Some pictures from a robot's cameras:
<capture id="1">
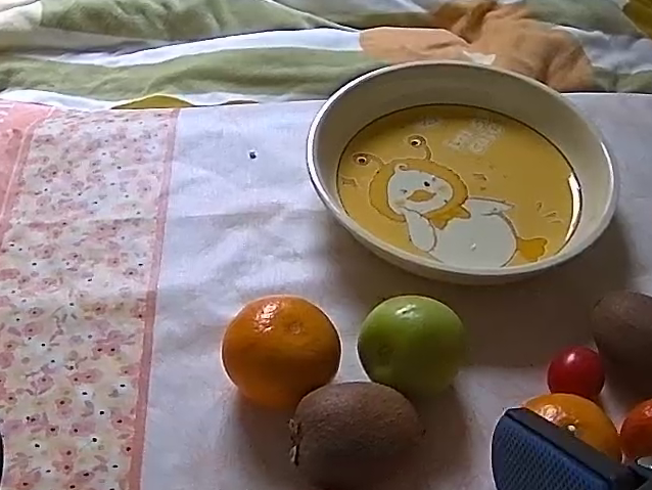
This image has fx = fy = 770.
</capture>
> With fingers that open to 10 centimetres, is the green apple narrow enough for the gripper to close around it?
yep
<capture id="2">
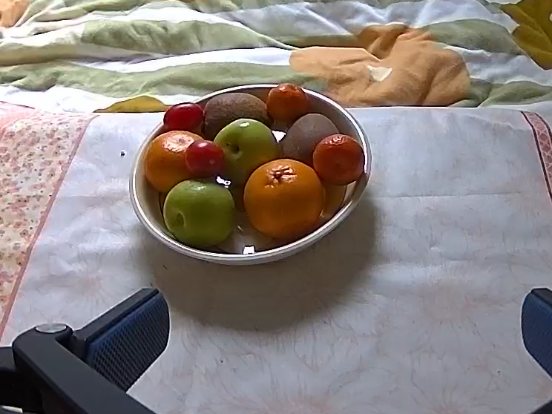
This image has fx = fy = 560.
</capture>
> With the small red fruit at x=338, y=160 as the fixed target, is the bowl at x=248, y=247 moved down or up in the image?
up
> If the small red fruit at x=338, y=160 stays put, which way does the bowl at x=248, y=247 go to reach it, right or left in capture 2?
right
